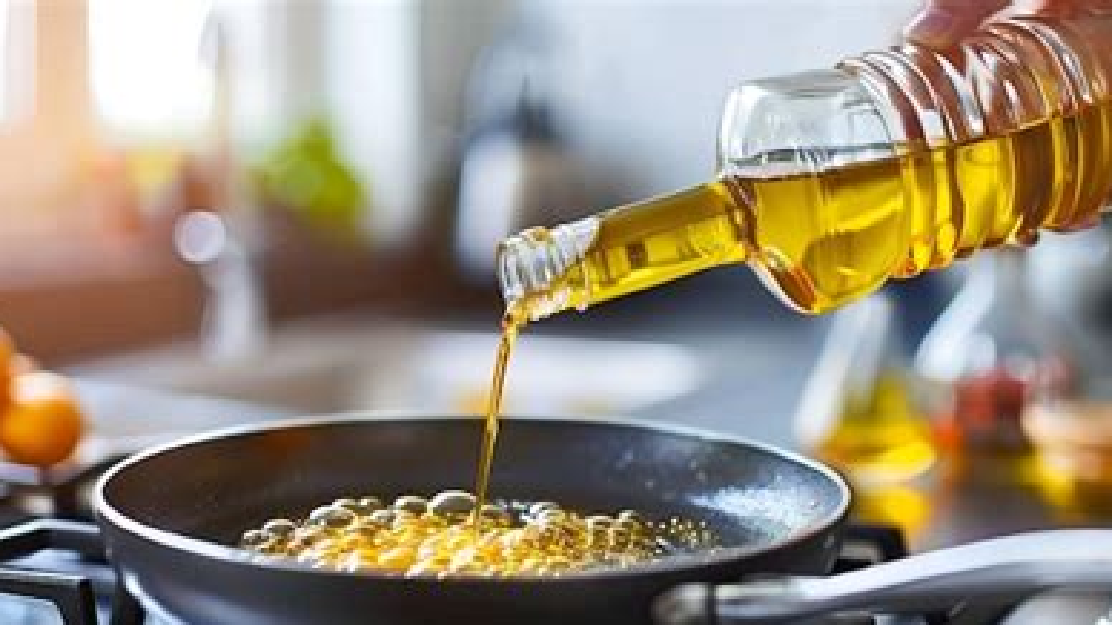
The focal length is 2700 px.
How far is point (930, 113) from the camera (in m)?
1.087
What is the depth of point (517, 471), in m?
1.179
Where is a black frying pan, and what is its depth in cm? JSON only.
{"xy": [543, 614], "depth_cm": 88.6}
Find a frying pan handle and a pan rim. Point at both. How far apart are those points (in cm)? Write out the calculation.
Frying pan handle: pixel (958, 577), depth ≈ 89.0 cm
Pan rim: pixel (471, 583), depth ≈ 88.1 cm
Difference across the image ≈ 16.0 cm
Depth difference = 89.0 − 88.1 = 0.9 cm
Distance = √(difference across the image² + depth difference²) = √(16.0² + 0.9²) = 16.0 cm
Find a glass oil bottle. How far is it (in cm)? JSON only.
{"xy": [901, 164], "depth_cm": 108.3}
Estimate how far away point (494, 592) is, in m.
0.881
